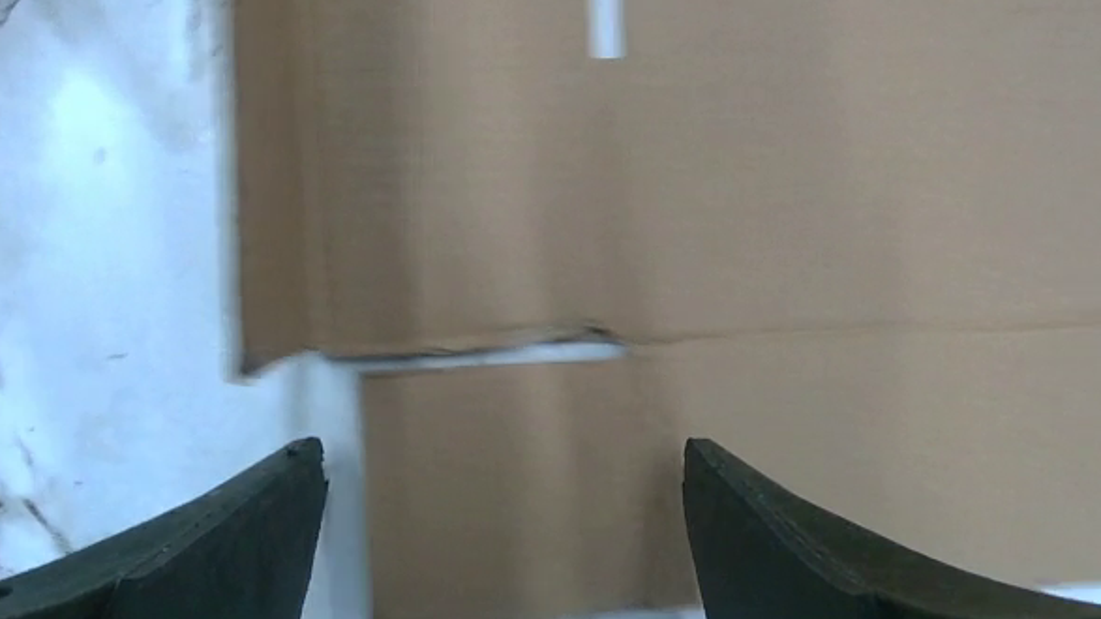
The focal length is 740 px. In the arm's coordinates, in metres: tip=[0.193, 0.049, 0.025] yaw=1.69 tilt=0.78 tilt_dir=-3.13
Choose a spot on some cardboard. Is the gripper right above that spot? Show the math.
Cardboard: pixel (833, 196)
Going straight down, the gripper lands at: (496, 443)
Gap right in the image ≈ 0.077 m
Gap up in the image ≈ 0.053 m
Image right, in the arm's axes = (cos(yaw), sin(yaw)) = (cos(1.69), sin(1.69)) = (-0.119, 0.993)
Image up, in the arm's axes = (-sin(yaw), cos(yaw)) = (-0.993, -0.119)
Move = gap right × image right + gap up × image up = 0.077 × (-0.119, 0.993) + 0.053 × (-0.993, -0.119) = (-0.062, 0.070) m
Goal = tip + move = (0.193, 0.049) + (-0.062, 0.070) = (0.131, 0.119) m
Length of the move = √((-0.062)² + 0.070²) = 0.094 m
Lined up (within 0.02 m)? 0.094 ≥ 0.02, so no
